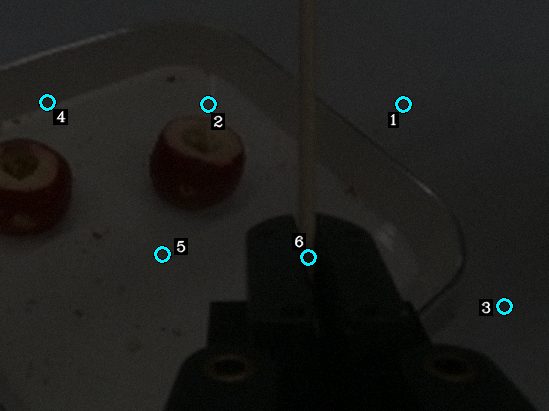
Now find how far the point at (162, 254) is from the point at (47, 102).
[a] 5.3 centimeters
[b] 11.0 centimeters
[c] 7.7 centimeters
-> [c]
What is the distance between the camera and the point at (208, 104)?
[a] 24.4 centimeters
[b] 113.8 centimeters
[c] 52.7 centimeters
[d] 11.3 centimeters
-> [a]
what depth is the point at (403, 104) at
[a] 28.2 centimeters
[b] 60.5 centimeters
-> [a]
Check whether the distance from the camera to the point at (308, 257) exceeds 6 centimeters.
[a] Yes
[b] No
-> [a]
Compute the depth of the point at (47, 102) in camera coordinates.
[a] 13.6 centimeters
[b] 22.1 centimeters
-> [b]
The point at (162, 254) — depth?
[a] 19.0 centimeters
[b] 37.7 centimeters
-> [a]
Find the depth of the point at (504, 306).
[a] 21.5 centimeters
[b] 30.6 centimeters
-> [a]
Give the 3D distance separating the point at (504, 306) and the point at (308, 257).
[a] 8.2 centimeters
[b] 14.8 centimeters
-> [b]
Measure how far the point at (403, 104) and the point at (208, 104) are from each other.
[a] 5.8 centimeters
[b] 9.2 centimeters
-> [b]
